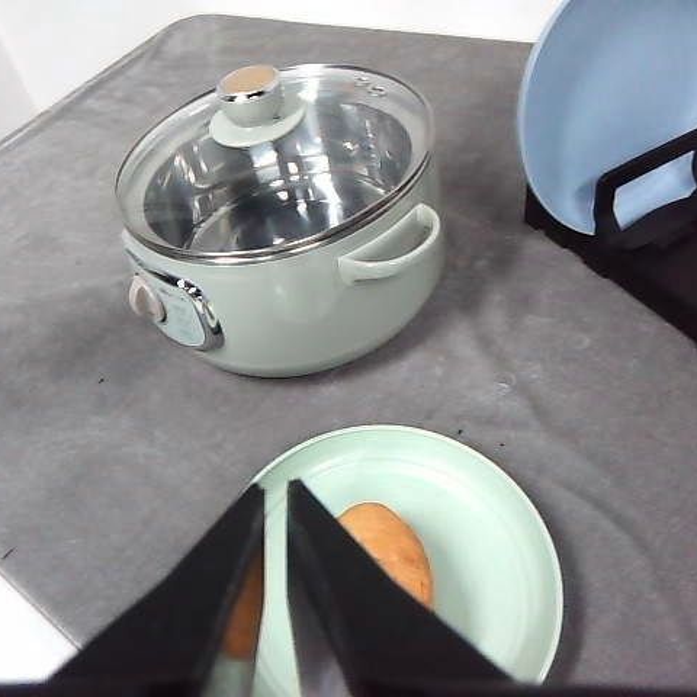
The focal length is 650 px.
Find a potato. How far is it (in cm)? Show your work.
Location: (372, 523)
Endpoints: (355, 505), (432, 586)
Size in pixels = sqrt((432 - 355)**2 + (586 - 505)**2) = 112 px
Real size ~ 5.9 cm
Depth = focal length * real size / size in pixels = 650 * 5.9 / 112 = 34.2 cm
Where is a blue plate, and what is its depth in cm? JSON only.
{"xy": [625, 76], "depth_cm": 49.8}
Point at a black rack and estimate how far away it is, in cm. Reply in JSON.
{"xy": [665, 257], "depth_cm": 50.0}
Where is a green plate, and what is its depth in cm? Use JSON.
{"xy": [485, 537], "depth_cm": 39.3}
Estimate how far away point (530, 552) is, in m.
0.375
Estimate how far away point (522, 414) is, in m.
0.452
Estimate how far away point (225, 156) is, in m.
0.542
